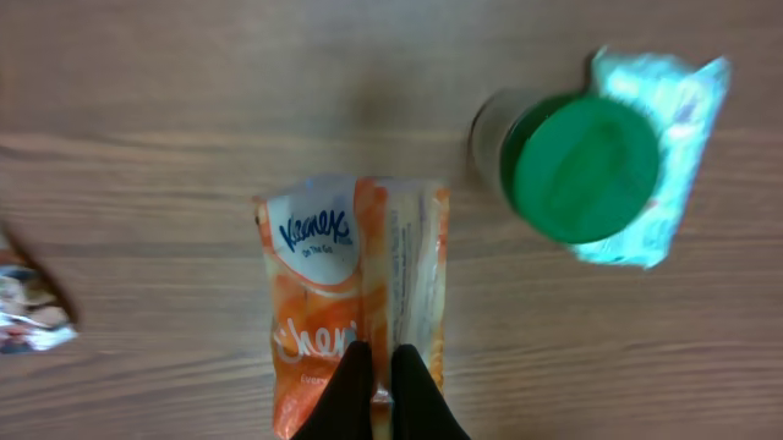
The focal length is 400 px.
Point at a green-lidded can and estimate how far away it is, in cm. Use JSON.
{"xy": [567, 157], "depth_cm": 16.6}
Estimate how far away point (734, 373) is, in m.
0.32
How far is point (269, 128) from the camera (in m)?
0.24
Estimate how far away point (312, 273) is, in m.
0.11
